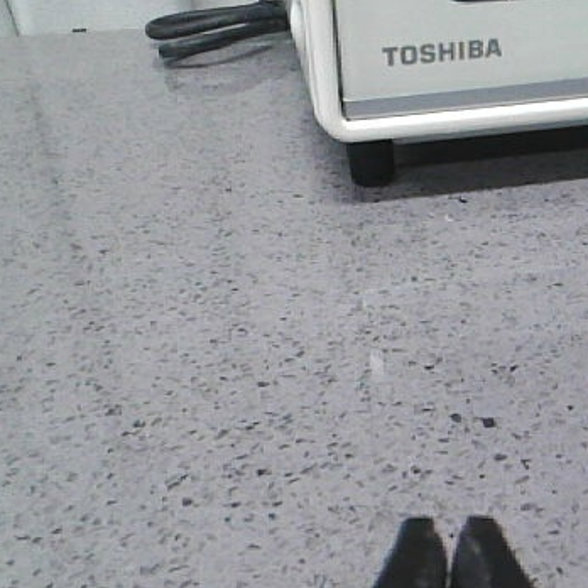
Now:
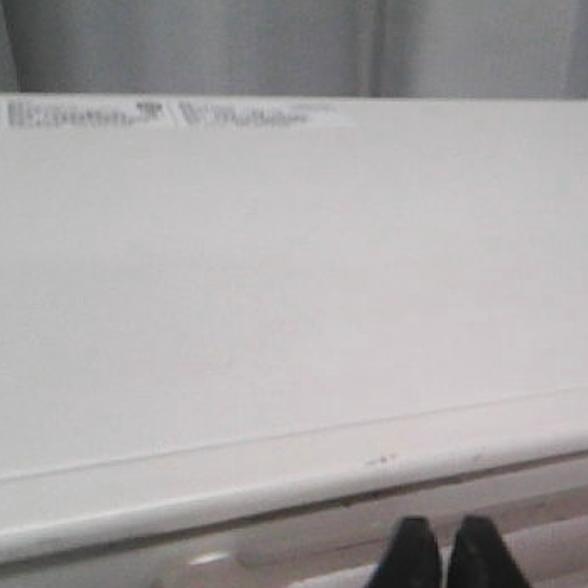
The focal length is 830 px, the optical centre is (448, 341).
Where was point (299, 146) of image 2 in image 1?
out of view
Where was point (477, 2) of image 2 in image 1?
out of view
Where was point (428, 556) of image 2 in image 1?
on the gripper
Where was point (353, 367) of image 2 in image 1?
out of view
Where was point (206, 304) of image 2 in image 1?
out of view
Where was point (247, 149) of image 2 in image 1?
out of view
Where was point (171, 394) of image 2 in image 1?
out of view
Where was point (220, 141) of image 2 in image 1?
out of view
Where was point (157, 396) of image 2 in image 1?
out of view
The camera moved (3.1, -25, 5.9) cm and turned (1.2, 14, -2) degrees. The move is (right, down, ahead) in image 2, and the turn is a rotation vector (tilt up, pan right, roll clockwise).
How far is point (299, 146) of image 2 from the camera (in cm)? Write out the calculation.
Same point in image 1: out of view, so can't triangulate
Depth by eye ≈ 28.3 cm
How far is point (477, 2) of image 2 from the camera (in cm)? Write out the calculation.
Same point in image 1: out of view, so can't triangulate
Depth by eye ≈ 42.9 cm
